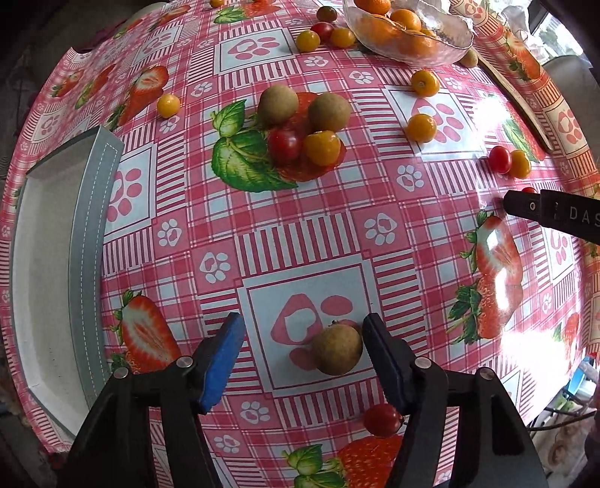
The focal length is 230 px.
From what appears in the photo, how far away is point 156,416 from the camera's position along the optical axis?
0.396 ft

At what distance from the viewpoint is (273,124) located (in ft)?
0.43

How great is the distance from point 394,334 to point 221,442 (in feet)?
0.47

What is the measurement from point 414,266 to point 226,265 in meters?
0.11

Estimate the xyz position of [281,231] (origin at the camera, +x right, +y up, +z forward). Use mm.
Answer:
(-12, 14, 130)

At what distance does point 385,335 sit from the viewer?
3.69 inches

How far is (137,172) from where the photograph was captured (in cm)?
14.0

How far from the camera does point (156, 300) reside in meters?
0.13

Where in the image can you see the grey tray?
[45,270]

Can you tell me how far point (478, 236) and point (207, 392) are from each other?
175 mm

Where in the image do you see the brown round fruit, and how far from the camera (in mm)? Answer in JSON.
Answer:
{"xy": [338, 349], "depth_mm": 103}

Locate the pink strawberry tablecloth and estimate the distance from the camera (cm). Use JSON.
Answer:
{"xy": [300, 210], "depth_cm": 13.1}

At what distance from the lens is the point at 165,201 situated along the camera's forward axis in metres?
0.14

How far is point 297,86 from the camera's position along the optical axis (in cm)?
14.1

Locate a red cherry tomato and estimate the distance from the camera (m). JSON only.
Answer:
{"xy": [381, 420], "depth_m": 0.102}

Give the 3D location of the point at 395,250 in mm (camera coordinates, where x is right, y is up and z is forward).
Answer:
(54, 3, 126)

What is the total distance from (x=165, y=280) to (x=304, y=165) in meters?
0.11

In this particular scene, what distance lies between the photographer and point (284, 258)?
0.13 metres
